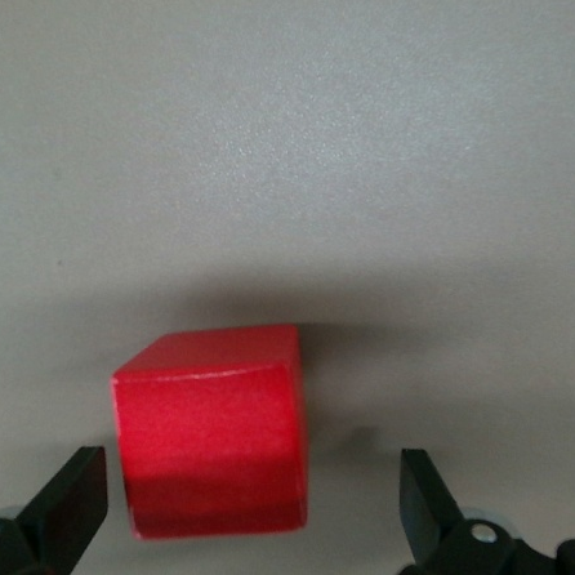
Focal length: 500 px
- TCP correction for the red block at 209,401: 0.8 centimetres to the left, then 3.5 centimetres up.
- the red block at 209,401 camera depth: 12.0 centimetres.
